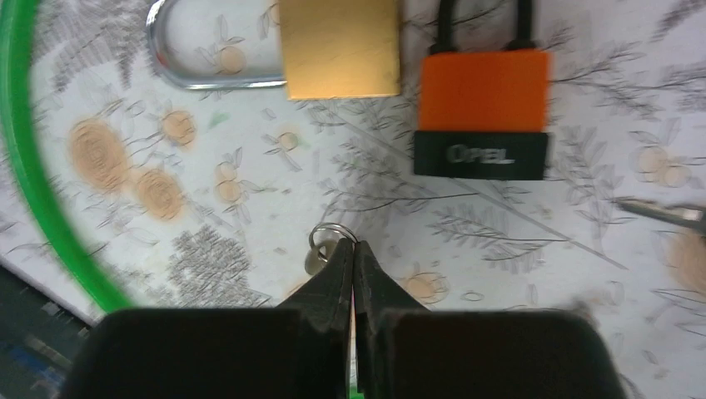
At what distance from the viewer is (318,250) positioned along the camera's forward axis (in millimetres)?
174

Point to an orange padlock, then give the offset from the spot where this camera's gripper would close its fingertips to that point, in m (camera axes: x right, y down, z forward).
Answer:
(483, 87), offset (0.042, -0.056, -0.033)

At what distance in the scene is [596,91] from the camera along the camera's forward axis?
0.13 m

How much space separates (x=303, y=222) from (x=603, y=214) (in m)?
0.12

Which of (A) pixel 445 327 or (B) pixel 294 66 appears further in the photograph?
(B) pixel 294 66

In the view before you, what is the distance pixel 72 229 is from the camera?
0.695 feet

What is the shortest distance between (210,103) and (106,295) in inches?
5.44

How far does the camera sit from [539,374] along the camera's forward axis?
0.03 metres

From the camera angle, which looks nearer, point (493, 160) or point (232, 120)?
point (493, 160)

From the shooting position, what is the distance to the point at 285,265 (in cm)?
18.1

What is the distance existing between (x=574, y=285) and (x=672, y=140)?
0.06m

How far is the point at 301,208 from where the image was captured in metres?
0.17

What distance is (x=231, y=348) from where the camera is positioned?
0.03 metres

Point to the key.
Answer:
(316, 260)

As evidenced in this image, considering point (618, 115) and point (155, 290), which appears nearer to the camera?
point (618, 115)

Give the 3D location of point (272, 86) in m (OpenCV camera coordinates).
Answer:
(-0.036, -0.051, 0.156)

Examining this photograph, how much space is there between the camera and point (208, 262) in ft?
0.63

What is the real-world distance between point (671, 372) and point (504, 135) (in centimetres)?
12.7

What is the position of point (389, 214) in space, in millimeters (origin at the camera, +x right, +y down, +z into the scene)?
(14, 5, 159)
